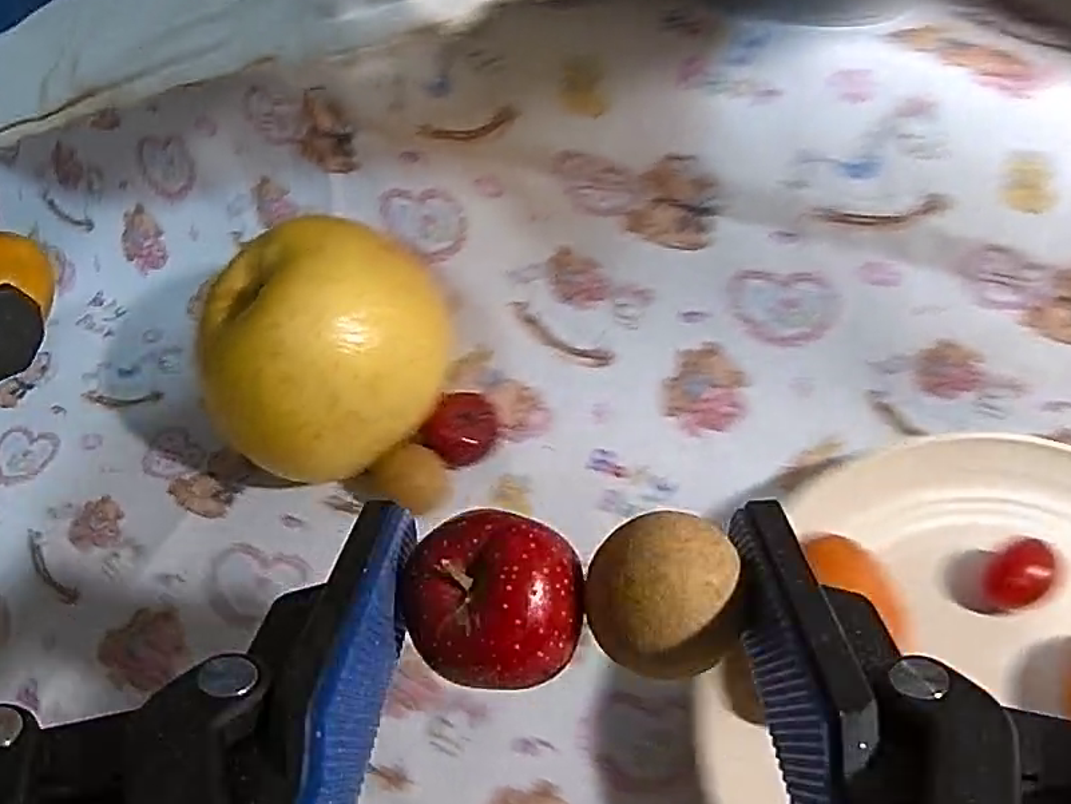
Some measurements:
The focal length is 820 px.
If you measured from the camera, would the tan round fruit at 665,578 or the bear-print cloth at 717,253 be closer? Use a full sentence.
For the tan round fruit at 665,578 versus the bear-print cloth at 717,253, closer to the camera is the tan round fruit.
If you measured from the camera, would the cherry tomato at 1022,573 or the small red apple at 494,578 be closer? Use a full sentence.
For the cherry tomato at 1022,573 versus the small red apple at 494,578, closer to the camera is the small red apple.
need width of the tan round fruit at 665,578
Roughly is fine. Use a full sentence.
The breadth of the tan round fruit at 665,578 is about 2 cm.
